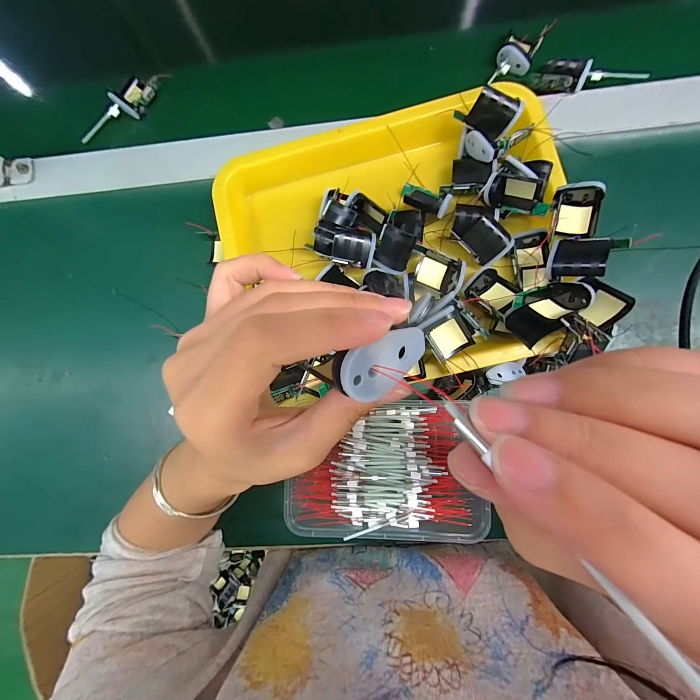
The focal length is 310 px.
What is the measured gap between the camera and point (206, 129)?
0.402m

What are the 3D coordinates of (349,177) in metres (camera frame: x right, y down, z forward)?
(0.000, -0.172, 0.307)

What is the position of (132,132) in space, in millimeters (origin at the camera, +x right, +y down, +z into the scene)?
(-271, -271, 382)

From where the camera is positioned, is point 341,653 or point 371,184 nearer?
point 341,653

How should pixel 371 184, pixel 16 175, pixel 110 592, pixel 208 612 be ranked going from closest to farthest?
pixel 110 592 → pixel 208 612 → pixel 371 184 → pixel 16 175

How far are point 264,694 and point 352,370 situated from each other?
0.213 m

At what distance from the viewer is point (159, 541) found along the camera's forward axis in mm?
227

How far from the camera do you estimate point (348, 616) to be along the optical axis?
0.706 feet

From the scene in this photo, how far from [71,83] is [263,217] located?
88.4cm

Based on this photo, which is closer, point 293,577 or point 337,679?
point 337,679

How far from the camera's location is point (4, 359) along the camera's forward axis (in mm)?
394

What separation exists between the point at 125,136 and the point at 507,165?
0.446 meters

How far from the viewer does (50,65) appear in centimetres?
73.9

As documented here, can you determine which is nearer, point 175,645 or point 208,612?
point 175,645

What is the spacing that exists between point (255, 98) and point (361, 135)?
192mm

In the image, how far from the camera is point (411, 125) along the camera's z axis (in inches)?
11.89

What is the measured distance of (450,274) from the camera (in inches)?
11.53

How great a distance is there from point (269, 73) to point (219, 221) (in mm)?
226

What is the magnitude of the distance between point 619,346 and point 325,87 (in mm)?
461

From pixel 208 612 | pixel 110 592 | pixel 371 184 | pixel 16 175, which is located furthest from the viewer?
pixel 16 175

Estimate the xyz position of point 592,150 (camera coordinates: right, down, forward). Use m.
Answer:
(0.247, -0.203, 0.312)

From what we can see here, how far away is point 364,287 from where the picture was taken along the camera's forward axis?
11.54 inches

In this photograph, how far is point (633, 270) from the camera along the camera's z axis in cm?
31.5
